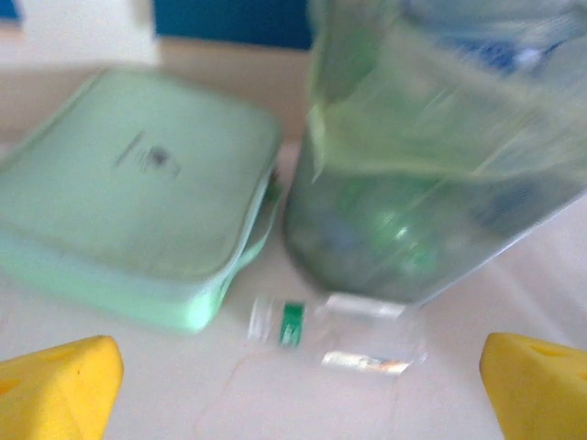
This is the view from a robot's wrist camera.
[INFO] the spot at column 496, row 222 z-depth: 261 mm
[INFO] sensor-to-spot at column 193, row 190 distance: 339 mm
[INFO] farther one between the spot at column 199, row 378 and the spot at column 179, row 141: the spot at column 179, row 141
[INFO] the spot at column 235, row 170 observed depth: 364 mm
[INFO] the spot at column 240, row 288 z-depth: 384 mm
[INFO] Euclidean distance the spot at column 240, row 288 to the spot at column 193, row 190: 116 mm
